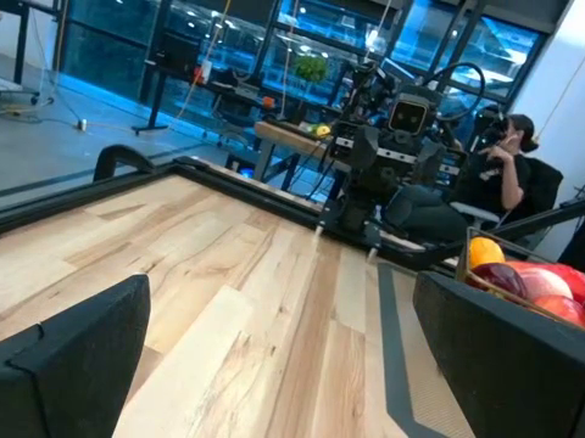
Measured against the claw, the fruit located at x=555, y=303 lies right.
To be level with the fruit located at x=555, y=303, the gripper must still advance 0.267 metres.
